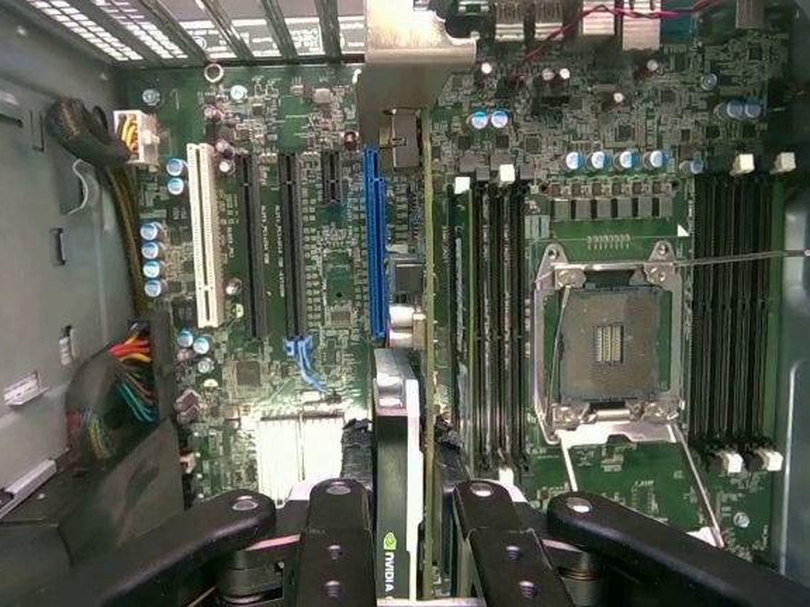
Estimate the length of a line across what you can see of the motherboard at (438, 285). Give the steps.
Physical size: about 31.3 cm
Edges: (146, 285), (775, 285)
Size in pixels = 775 - 146 = 629 px
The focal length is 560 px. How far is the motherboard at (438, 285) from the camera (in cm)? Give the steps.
Distance from the camera = focal length * physical size / size in pixels = 560 * 31.3 / 629 = 27.9 cm
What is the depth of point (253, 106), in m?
0.264
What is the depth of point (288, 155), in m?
0.264
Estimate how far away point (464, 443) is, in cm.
28.1
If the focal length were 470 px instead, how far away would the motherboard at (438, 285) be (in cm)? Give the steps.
Distance from the camera = focal length * physical size / size in pixels = 470 * 31.3 / 629 = 23.4 cm
